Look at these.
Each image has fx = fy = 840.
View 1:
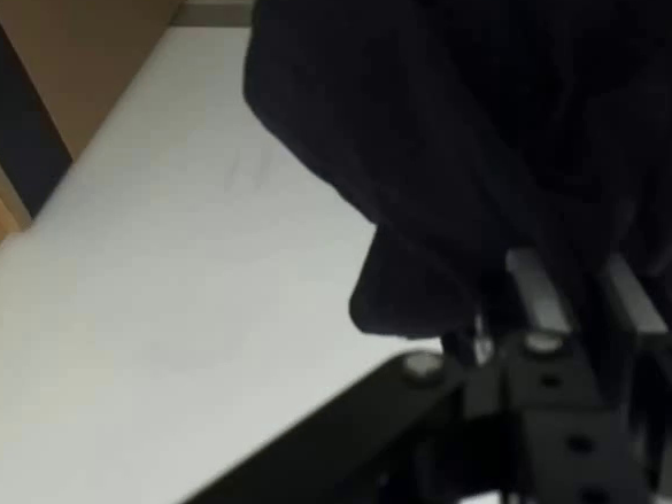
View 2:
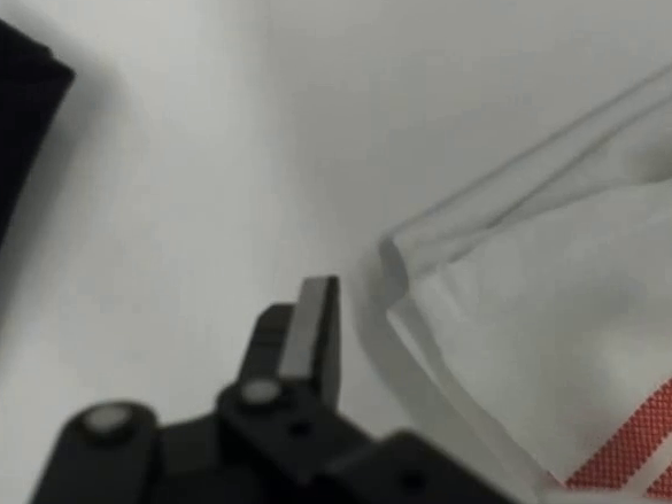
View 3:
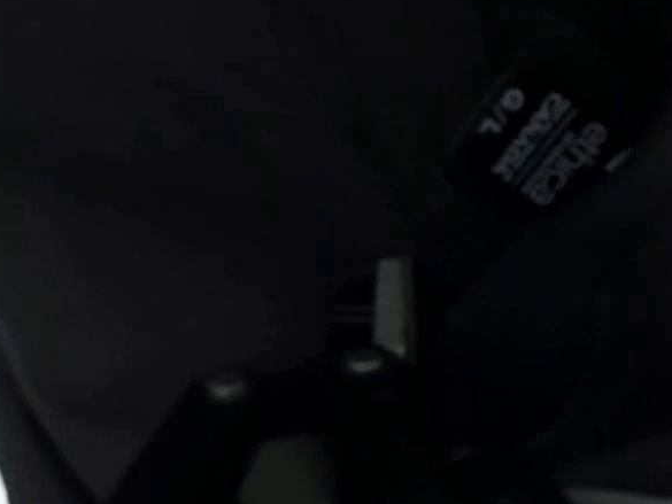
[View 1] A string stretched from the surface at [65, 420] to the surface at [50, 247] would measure 0.4 m.
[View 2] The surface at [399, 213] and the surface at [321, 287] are 0.1 m apart.
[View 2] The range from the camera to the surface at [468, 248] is 0.2 m.
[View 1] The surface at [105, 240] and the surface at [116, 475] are 0.5 m apart.
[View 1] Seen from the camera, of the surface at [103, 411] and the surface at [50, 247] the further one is the surface at [50, 247].
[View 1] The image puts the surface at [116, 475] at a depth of 1.2 m.
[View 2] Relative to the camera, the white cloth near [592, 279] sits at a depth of 0.2 m.
